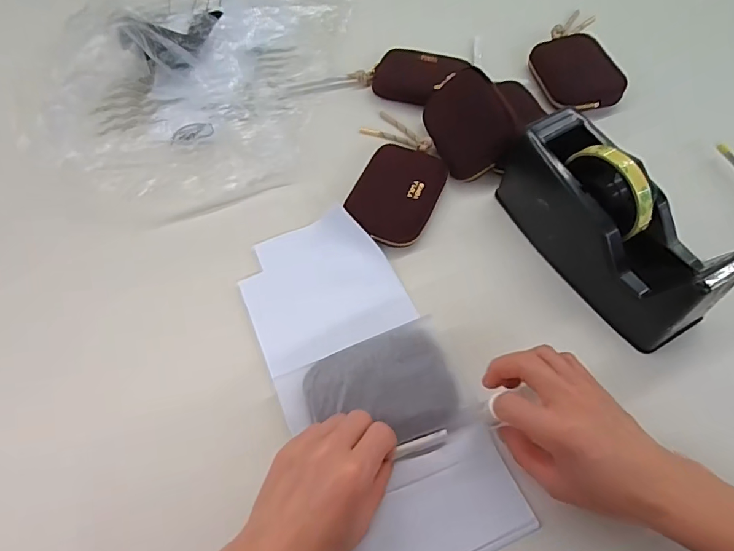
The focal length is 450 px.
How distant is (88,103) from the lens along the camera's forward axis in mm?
538

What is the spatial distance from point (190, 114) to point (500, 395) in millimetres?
470

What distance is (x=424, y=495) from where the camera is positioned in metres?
0.343

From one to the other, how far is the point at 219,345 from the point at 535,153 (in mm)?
331

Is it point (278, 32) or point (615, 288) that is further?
point (278, 32)

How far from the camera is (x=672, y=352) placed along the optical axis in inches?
14.72

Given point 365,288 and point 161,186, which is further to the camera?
point 161,186

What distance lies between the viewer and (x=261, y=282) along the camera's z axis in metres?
0.430

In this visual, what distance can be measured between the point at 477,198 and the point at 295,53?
12.79 inches

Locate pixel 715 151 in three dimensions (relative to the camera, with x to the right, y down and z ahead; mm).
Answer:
(345, -122, 447)

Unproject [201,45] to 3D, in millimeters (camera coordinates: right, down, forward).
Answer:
(-209, -291, 573)

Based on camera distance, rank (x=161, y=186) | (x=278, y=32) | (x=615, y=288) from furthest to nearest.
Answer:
1. (x=278, y=32)
2. (x=161, y=186)
3. (x=615, y=288)

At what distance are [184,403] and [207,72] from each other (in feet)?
1.309

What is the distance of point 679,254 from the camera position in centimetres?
37.0

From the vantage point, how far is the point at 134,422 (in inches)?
16.11

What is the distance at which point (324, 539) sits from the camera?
0.265 metres

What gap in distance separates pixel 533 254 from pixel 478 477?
0.677 ft

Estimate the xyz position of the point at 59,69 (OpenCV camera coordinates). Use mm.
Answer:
(-386, -258, 567)

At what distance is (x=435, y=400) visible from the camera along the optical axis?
348 mm

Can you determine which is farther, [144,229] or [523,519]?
[144,229]

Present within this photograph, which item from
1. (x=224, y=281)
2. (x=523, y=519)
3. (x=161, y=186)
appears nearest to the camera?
(x=523, y=519)

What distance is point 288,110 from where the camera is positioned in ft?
1.785

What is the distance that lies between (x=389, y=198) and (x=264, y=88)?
250 mm
